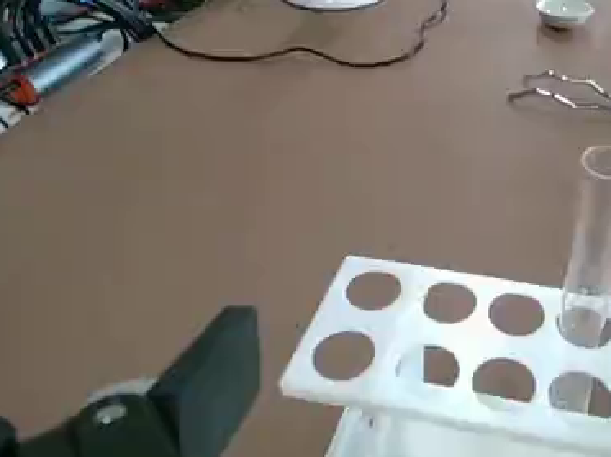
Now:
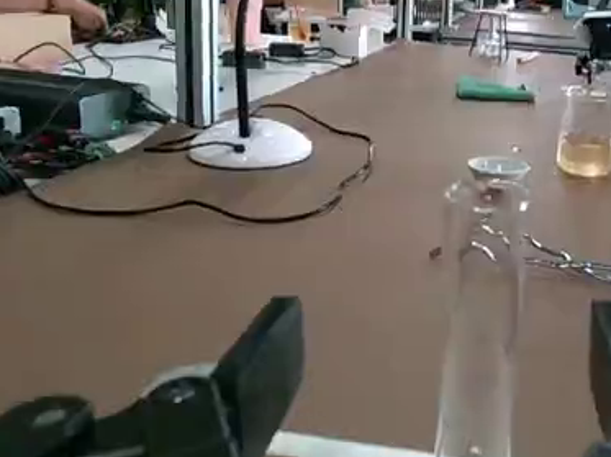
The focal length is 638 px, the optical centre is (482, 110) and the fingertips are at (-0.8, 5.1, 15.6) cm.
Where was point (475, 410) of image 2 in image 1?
[595, 265]
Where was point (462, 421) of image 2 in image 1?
[586, 272]
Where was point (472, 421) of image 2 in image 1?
[592, 272]
